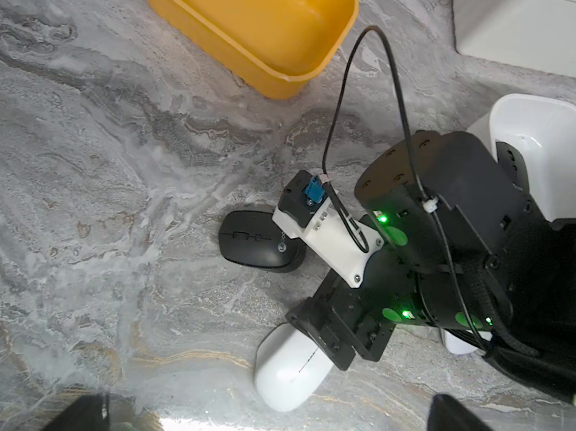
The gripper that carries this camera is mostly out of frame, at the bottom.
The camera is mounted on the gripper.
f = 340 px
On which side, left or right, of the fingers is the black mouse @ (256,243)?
Left.

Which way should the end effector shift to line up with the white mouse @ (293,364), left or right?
Right.

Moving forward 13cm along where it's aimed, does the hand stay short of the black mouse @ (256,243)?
Yep.

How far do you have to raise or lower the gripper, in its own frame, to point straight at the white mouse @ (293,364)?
Down: 18.5cm.

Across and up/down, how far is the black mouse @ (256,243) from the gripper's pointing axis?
Left: 1.3cm, then down: 9.2cm.

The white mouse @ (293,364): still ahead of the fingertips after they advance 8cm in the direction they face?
Yep.

